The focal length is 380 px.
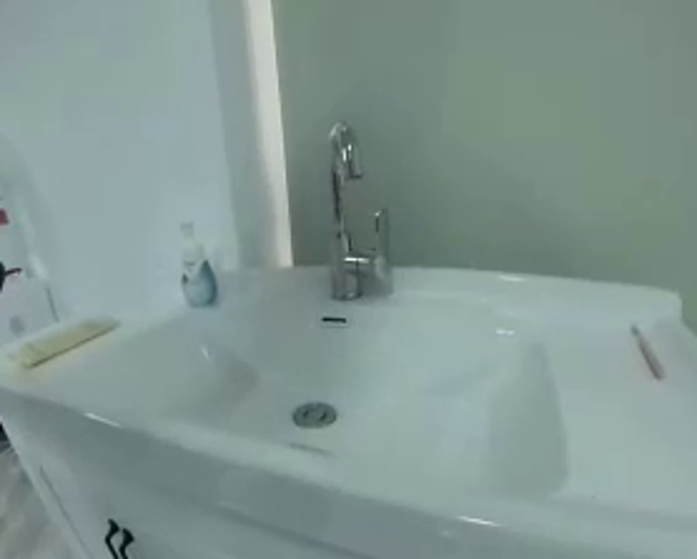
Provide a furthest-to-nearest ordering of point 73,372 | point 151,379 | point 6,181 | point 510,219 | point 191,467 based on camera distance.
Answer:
point 6,181 > point 510,219 > point 151,379 > point 73,372 > point 191,467

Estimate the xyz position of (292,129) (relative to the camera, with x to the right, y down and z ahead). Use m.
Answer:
(-0.116, -0.330, 0.842)

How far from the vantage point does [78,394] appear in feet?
1.453

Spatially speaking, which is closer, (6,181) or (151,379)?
(151,379)

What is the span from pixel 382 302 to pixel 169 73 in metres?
0.647

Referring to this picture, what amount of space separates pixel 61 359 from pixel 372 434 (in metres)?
0.489

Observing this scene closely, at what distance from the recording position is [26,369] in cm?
43.9

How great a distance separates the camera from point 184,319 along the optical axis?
2.178 feet

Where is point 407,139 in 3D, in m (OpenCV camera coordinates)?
(0.112, -0.270, 0.751)

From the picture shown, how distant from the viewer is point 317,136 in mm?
822

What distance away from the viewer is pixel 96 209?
0.940m

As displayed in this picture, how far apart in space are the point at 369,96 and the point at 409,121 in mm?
95

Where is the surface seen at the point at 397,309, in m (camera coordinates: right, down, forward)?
(0.075, 0.044, 0.587)

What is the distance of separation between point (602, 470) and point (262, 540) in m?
0.264

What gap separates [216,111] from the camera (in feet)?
2.370

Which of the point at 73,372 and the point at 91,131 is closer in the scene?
the point at 73,372

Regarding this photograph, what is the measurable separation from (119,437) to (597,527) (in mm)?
339

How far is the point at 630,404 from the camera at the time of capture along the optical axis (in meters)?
0.308

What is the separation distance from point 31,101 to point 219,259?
911mm

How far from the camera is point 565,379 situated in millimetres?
363

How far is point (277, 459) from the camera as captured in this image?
20.7 centimetres

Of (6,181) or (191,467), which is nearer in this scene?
(191,467)

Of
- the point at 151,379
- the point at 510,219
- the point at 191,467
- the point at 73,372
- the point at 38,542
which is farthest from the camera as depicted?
the point at 38,542
